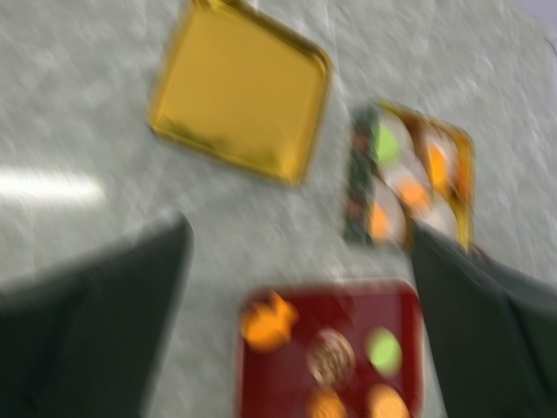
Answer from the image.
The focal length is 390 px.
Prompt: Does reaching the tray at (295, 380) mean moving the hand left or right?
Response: left

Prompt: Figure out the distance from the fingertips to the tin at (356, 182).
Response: approx. 31.6 cm

